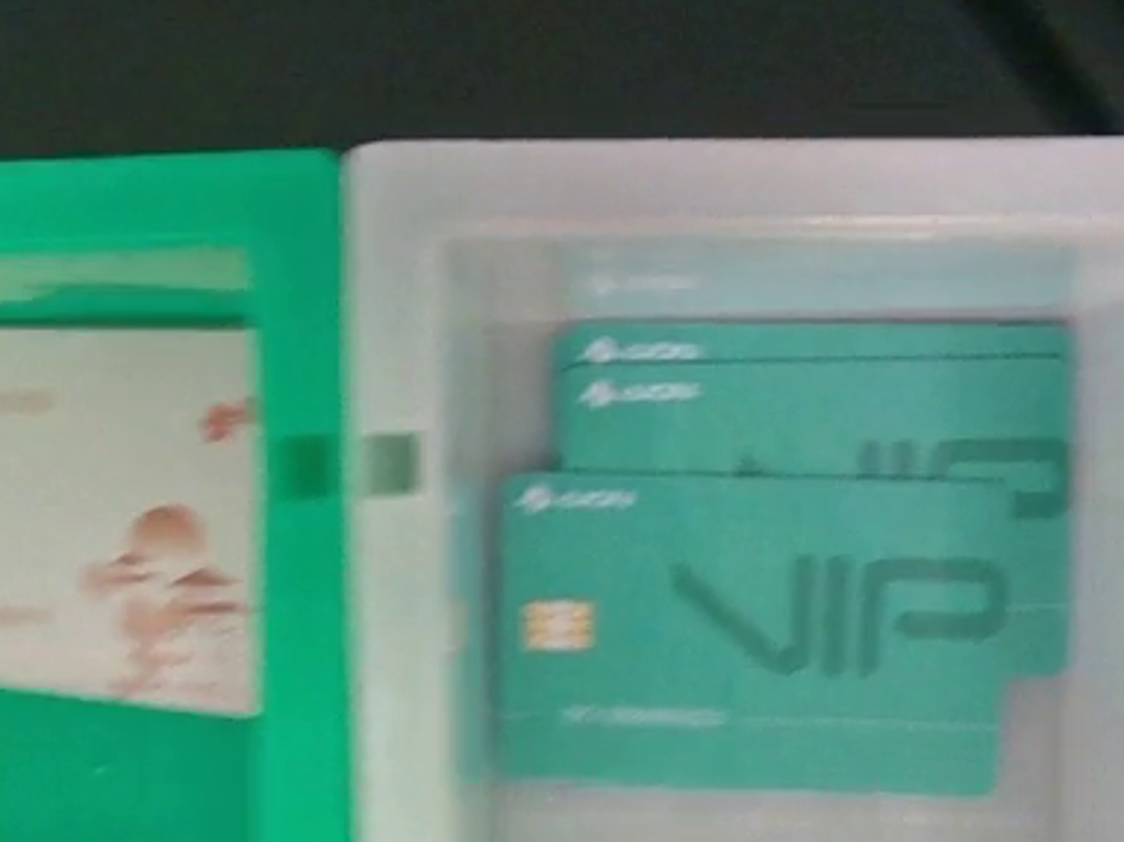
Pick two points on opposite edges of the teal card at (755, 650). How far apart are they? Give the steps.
Actual size: about 5.3 cm
Edges: (752, 786), (760, 480)
Apparent size = sqrt((760 - 752)^2 + (786 - 480)^2) = 306 px
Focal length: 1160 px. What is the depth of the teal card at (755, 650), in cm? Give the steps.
Depth = focal length * actual size / apparent size = 1160 * 5.3 / 306 = 20.1 cm
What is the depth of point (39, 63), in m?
0.206
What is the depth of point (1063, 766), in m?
0.200
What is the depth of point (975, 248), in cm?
13.9
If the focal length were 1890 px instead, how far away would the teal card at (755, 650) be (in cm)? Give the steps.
Depth = focal length * actual size / apparent size = 1890 * 5.3 / 306 = 32.7 cm
